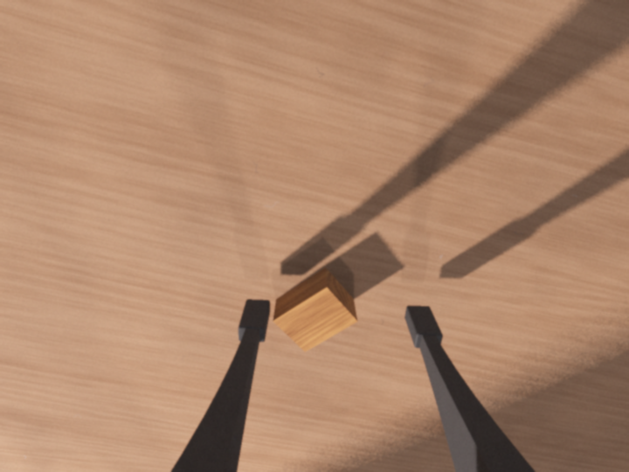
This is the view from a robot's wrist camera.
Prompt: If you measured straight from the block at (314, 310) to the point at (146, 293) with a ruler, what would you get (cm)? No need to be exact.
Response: 8 cm

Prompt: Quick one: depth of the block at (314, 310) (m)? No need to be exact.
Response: 0.16 m

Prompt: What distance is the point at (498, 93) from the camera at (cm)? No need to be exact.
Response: 14 cm

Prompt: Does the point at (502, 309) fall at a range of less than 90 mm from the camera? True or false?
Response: false

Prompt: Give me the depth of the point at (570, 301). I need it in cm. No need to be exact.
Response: 18 cm

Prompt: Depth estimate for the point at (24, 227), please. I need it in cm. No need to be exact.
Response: 16 cm

